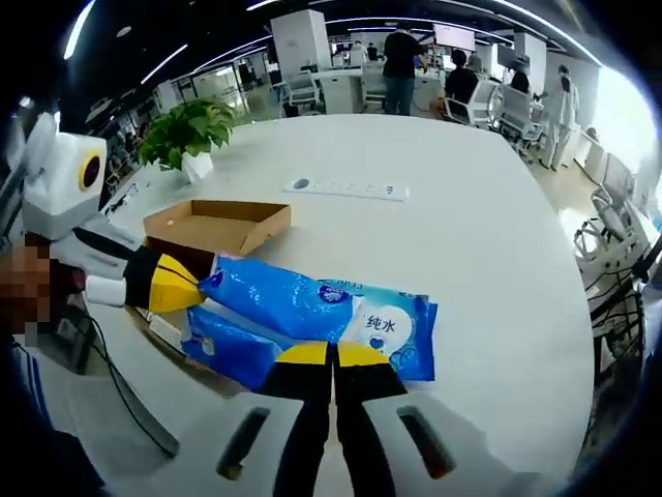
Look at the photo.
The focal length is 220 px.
From the lens, the spot at (x=447, y=87) is about 174.1 centimeters away.
Between the spot at (x=354, y=252) and the blue tissue pack at (x=341, y=316), the one lying at greater depth is the spot at (x=354, y=252).
The straight-line distance between the spot at (x=366, y=272) and the blue tissue pack at (x=341, y=316) is 21.6 centimeters.
The spot at (x=345, y=96) sits 248.5 centimeters from the camera.
